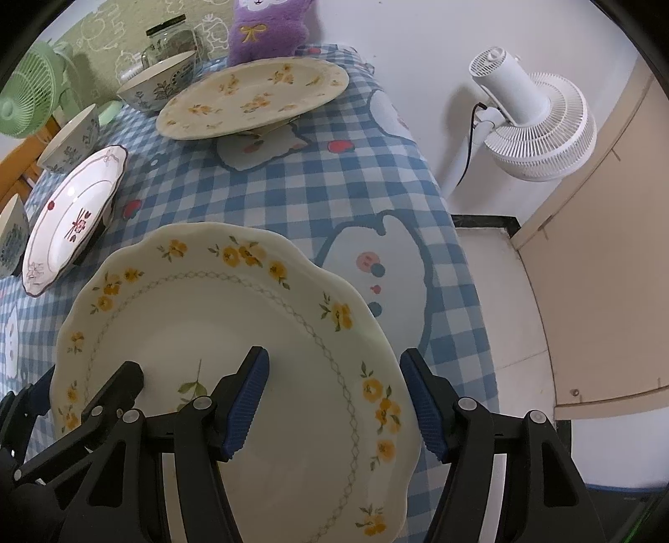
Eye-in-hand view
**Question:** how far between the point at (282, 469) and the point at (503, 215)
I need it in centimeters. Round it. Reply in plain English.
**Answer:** A straight line from the point at (282, 469) to the point at (503, 215) would be 127 centimeters long.

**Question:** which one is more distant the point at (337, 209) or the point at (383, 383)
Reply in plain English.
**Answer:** Between the point at (337, 209) and the point at (383, 383), the more distant from the lens is the point at (337, 209).

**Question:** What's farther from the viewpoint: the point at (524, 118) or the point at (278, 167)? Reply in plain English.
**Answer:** Of the point at (524, 118) and the point at (278, 167), the one with the larger depth is the point at (524, 118).

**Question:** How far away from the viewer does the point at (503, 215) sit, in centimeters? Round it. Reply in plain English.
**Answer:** The image puts the point at (503, 215) at a depth of 98 centimeters.

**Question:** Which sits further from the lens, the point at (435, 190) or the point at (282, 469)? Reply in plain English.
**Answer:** Between the point at (282, 469) and the point at (435, 190), the one lying at greater depth is the point at (435, 190).

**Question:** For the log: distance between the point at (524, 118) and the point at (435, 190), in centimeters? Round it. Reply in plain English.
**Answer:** As the crow flies, the point at (524, 118) to the point at (435, 190) is 39 centimeters.

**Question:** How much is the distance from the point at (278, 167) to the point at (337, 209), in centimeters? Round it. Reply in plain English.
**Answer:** As the crow flies, the point at (278, 167) to the point at (337, 209) is 6 centimeters.

